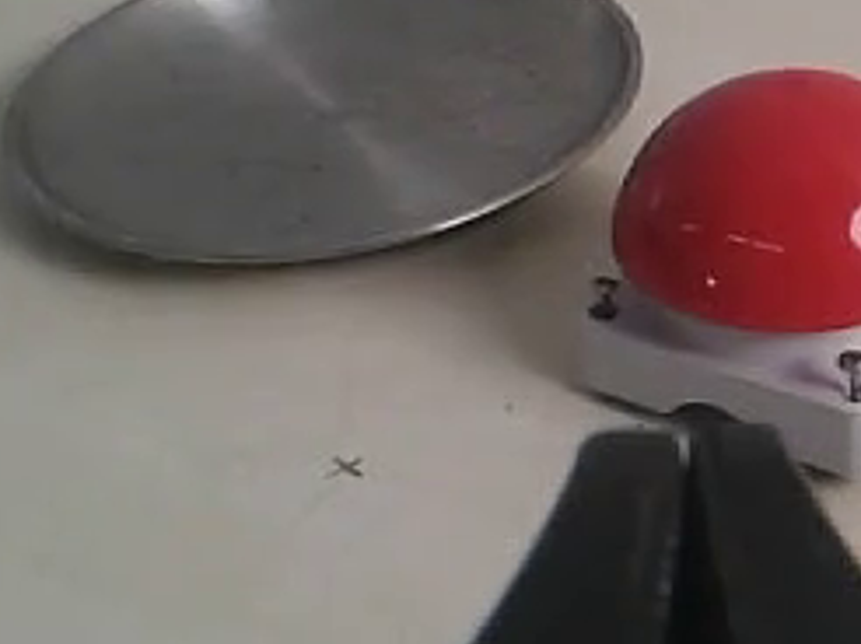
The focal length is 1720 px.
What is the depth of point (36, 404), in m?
0.454
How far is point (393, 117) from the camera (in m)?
0.572
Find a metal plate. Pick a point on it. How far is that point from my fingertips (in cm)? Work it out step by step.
Where the fingertips would meet: pixel (688, 564), depth ≈ 12.0 cm
Metal plate: pixel (323, 96), depth ≈ 58.5 cm
Ahead = object depth - fingertip depth = 58.5 - 12.0 = 46.5 cm
Right of the fingertips ≈ -11.8 cm
Down from the fingertips ≈ -2.8 cm
Straight-line distance = sqrt(ahead^2 + right^2 + down^2) = sqrt(46.5^2 + (-11.8)^2 + (-2.8)^2) = 48.1 cm
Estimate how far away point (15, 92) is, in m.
0.602
